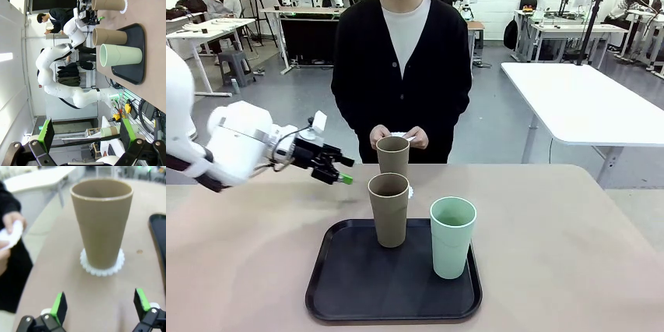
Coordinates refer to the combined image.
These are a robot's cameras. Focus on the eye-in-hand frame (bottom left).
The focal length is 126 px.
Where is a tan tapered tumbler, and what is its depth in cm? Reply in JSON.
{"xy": [101, 224], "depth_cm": 15.6}
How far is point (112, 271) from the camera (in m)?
0.25
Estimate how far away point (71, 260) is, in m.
0.28
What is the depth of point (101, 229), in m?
0.16
